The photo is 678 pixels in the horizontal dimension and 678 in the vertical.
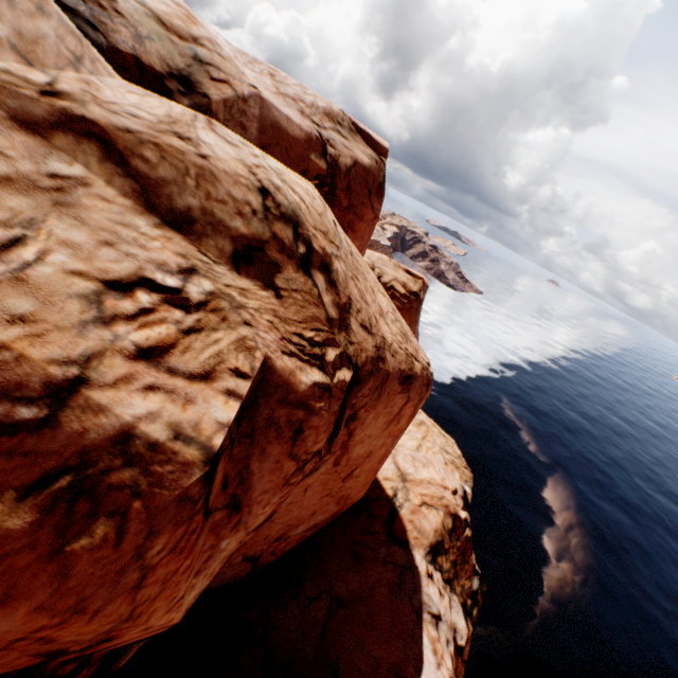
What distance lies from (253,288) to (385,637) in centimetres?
1382

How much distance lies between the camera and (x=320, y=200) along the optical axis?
9.91 meters

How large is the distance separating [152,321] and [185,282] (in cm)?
98

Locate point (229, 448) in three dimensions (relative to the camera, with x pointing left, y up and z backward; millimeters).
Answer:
(1531, -1531, -4734)

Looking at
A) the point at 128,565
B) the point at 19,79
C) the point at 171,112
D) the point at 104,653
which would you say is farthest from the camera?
the point at 171,112

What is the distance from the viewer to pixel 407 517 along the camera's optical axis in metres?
15.8

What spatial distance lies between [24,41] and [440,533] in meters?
19.4

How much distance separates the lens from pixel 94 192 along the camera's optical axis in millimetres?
4574

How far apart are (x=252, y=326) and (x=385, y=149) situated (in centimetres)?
1525

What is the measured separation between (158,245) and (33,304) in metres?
1.90

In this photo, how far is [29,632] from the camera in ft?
10.1

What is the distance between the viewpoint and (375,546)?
48.3 ft

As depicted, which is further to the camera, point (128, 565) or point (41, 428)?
point (128, 565)

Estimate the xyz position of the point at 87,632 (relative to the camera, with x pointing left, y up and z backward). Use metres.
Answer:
(2.75, -3.21, -3.71)

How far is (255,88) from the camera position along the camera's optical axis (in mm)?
10203

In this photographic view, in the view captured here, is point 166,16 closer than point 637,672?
Yes

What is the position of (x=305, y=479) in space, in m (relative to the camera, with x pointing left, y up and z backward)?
(0.94, -3.97, -9.59)

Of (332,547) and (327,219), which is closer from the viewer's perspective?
(327,219)

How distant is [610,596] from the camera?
37469 millimetres

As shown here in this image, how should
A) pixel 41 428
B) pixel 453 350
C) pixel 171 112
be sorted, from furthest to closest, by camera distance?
pixel 453 350 → pixel 171 112 → pixel 41 428

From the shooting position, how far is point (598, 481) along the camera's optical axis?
56.7m

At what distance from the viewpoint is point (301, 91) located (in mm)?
13789

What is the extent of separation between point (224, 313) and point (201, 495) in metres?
2.52
